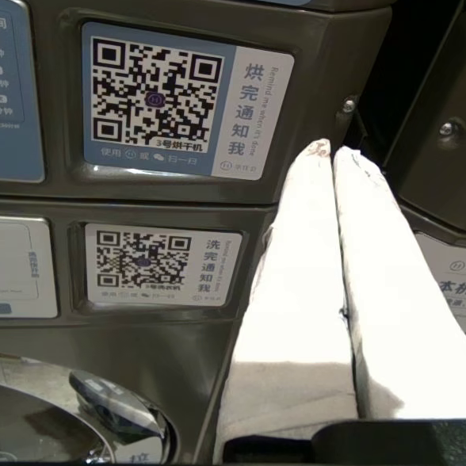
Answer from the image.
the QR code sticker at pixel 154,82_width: 6 cm.
